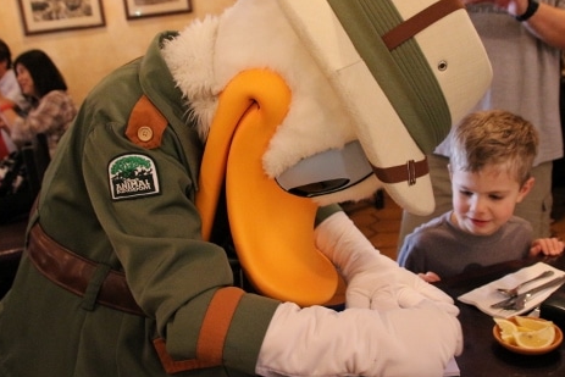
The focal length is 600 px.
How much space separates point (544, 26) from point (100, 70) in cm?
316

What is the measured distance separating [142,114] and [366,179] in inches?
13.0

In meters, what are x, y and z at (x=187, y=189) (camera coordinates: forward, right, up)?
(0.82, -0.13, 0.00)

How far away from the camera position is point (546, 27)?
1554mm

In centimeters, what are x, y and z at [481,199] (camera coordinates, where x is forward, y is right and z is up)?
(135, 46, -3)

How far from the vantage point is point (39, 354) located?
94cm

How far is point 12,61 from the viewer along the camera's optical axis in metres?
3.81

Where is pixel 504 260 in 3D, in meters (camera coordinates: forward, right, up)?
(1.40, 0.53, -0.17)

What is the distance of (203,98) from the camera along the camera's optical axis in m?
0.83

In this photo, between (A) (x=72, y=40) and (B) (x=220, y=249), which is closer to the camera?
(B) (x=220, y=249)

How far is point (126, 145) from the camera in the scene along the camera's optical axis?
777 millimetres

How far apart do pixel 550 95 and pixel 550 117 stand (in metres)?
0.06

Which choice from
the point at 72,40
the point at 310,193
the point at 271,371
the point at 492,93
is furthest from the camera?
the point at 72,40

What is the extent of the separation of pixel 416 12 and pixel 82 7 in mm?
3609

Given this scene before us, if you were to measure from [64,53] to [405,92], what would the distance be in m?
3.67

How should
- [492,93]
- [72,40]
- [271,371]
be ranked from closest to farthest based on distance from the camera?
[271,371], [492,93], [72,40]

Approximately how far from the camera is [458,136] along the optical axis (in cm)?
140

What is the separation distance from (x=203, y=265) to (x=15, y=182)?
275 cm

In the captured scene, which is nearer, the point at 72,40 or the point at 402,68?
the point at 402,68

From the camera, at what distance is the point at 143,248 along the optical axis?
2.44 feet

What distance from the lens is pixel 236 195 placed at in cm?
82

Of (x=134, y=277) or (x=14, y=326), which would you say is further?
(x=14, y=326)

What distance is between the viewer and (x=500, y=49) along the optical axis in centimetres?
164
